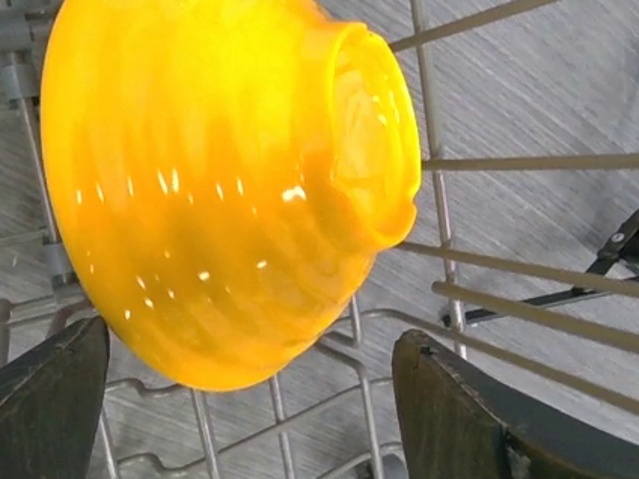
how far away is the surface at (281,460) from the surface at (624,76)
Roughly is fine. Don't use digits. twenty-six centimetres
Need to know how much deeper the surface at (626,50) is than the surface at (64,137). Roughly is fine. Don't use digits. twenty-three centimetres
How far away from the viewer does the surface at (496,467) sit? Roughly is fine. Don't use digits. nine centimetres
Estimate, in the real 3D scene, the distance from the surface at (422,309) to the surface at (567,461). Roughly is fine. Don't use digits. twenty-five centimetres
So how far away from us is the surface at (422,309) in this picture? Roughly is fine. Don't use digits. thirty-two centimetres
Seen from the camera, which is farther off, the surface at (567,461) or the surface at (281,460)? the surface at (281,460)
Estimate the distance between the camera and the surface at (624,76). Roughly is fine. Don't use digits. thirty-six centimetres
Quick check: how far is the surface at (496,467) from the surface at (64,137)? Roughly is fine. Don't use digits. ten centimetres
